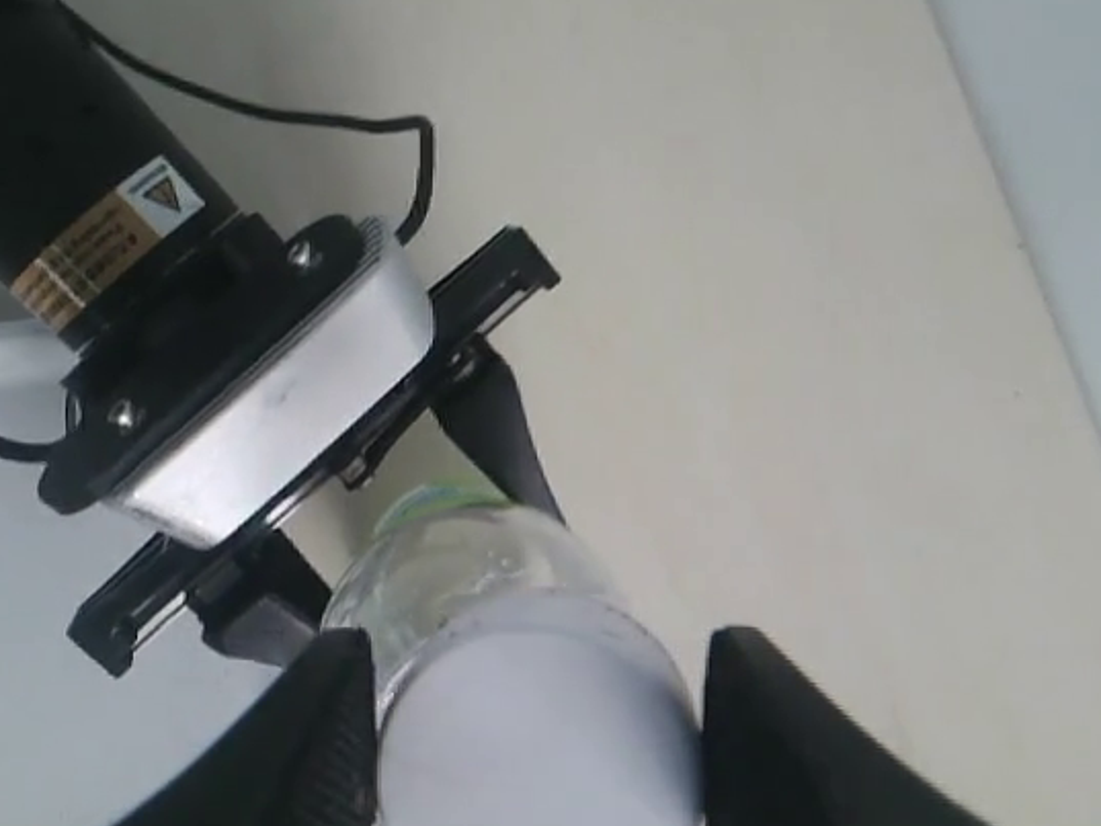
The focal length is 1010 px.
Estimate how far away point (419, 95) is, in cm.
37.5
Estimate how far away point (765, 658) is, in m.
0.103
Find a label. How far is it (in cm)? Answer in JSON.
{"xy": [152, 201], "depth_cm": 23.8}
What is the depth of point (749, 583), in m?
0.388
